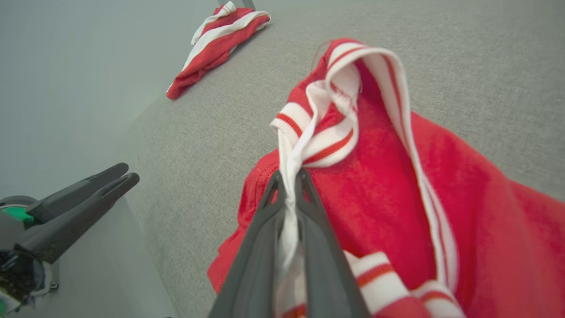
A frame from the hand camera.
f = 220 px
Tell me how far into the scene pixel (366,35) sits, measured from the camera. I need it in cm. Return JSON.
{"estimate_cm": 27.6}
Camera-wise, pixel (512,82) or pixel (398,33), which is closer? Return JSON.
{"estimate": "pixel (512,82)"}
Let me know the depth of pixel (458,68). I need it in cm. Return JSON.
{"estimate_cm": 18.6}
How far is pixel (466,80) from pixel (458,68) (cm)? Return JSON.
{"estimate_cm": 1.7}
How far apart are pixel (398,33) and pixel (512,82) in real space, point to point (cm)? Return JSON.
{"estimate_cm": 13.4}
